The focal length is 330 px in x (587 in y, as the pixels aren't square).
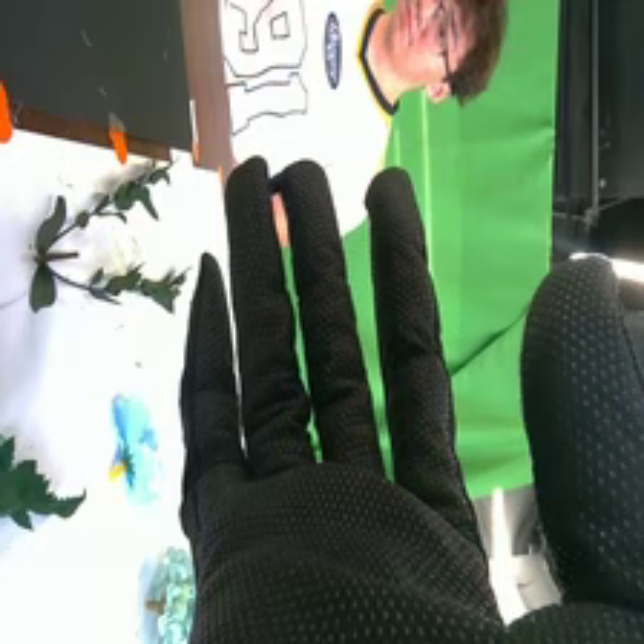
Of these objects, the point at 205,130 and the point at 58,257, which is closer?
the point at 58,257

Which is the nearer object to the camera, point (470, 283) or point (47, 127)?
point (47, 127)

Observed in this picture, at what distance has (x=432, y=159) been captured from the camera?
4.668 ft

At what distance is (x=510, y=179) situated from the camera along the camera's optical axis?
1.412m

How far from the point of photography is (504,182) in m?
1.415

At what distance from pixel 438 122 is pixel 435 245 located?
30.2 cm

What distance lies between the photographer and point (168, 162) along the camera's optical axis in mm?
289

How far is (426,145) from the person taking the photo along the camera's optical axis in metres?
1.417

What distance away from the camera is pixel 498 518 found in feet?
11.972

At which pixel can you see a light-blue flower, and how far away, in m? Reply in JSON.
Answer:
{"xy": [133, 444], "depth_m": 0.211}

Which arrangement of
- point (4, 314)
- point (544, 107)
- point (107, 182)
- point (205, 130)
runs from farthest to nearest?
point (544, 107)
point (205, 130)
point (107, 182)
point (4, 314)

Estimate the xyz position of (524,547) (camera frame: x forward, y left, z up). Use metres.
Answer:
(3.691, -2.288, -1.471)

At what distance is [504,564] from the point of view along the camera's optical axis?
3719 millimetres

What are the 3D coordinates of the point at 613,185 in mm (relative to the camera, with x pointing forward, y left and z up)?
(2335, -2094, 548)

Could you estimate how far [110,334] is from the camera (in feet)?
0.677

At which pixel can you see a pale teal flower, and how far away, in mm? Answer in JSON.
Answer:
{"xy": [173, 590], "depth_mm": 227}

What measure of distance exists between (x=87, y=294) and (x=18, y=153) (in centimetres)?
5.2

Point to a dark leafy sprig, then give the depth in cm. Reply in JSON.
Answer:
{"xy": [44, 274], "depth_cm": 16.2}

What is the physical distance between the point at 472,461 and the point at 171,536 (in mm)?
1615

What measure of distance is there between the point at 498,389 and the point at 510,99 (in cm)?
73.6
